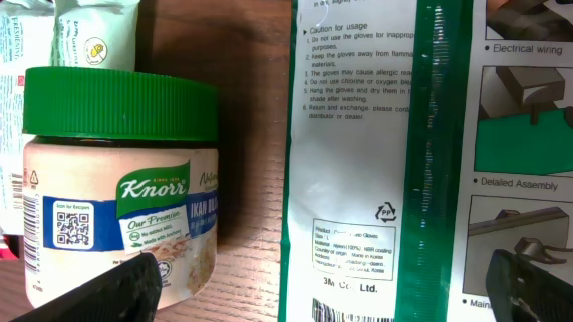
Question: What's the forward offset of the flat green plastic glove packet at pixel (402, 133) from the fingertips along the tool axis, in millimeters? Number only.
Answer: 48

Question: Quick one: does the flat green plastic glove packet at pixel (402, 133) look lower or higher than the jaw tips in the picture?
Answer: higher

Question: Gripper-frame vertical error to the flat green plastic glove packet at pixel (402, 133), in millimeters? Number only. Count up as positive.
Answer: 29

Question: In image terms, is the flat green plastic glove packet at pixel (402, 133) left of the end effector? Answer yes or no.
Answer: no

